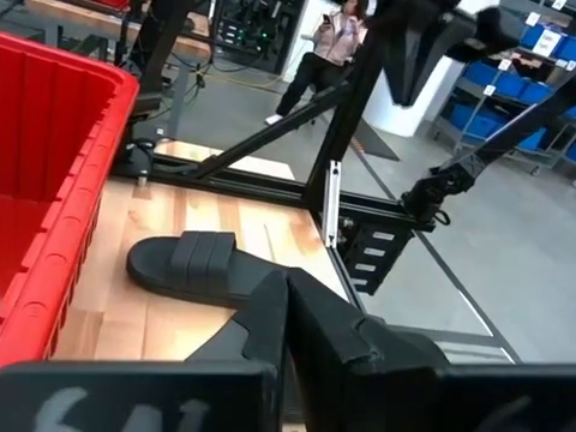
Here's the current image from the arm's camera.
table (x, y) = (269, 231)
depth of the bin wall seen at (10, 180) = 474 millimeters
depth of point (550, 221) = 4209 millimeters
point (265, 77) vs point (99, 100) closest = point (99, 100)
